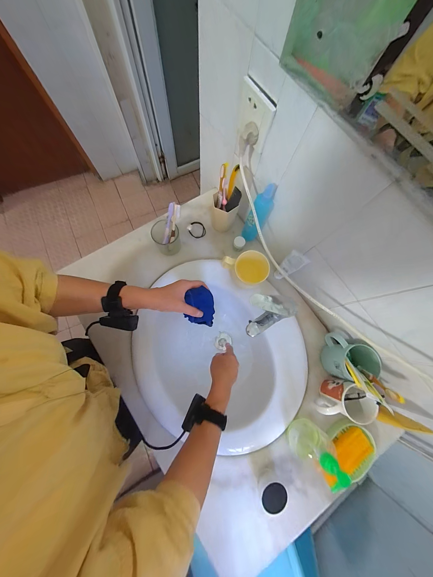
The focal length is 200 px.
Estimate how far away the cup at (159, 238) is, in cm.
56.9
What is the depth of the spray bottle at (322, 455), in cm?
42.7
